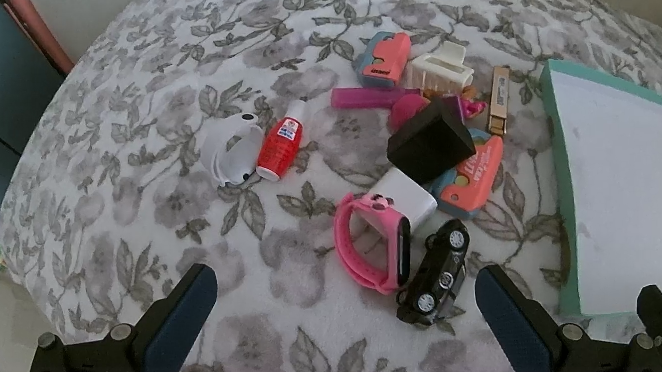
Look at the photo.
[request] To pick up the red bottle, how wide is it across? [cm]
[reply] 2.8 centimeters.
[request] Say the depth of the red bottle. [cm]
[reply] 24.7 centimeters.
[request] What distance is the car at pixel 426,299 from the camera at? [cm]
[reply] 16.6 centimeters.
